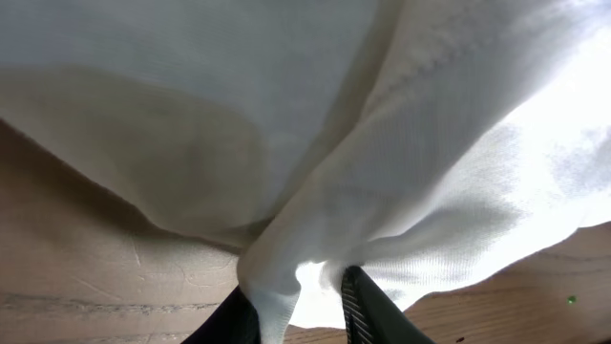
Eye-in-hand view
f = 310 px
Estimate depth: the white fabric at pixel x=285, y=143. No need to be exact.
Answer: 8 cm
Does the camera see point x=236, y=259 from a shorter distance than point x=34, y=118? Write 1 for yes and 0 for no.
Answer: 0
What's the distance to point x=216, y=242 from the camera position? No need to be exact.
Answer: 10 cm
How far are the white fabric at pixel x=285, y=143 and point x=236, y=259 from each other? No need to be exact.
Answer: 4 cm
